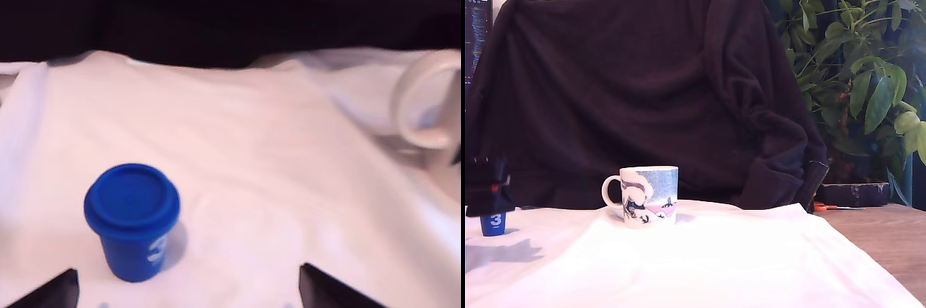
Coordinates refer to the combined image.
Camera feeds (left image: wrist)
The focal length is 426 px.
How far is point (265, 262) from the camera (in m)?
0.18
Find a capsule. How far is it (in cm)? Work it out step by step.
Position in the image: (133, 220)
Opposite edges: (100, 238), (179, 198)
Apparent size = sqrt((179 - 100)^2 + (238 - 198)^2) = 89 px
Physical size: about 2.9 cm
Distance from the camera = focal length * physical size / apparent size = 426 * 2.9 / 89 = 13.9 cm
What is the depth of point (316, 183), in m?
0.21
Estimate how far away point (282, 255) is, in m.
0.18
